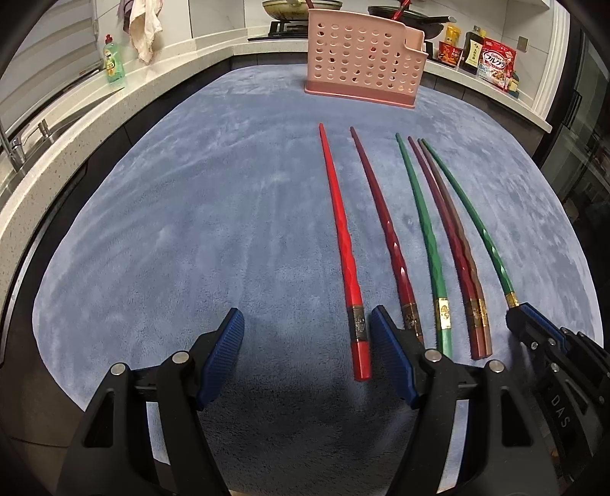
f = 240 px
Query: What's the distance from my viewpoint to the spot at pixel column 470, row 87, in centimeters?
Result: roughly 51.3 centimeters
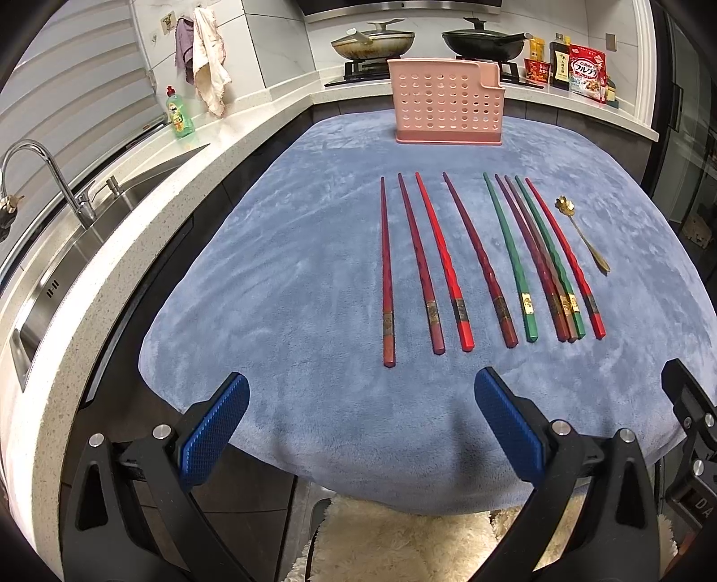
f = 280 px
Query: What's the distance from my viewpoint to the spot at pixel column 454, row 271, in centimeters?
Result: roughly 21.5 centimeters
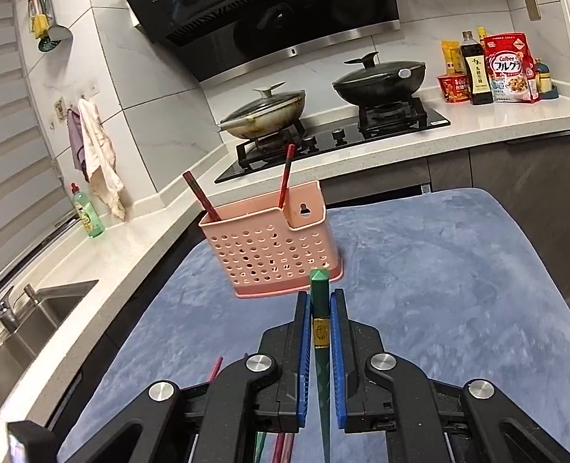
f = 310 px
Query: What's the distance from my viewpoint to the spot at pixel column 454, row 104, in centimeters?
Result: roughly 98.0 centimeters
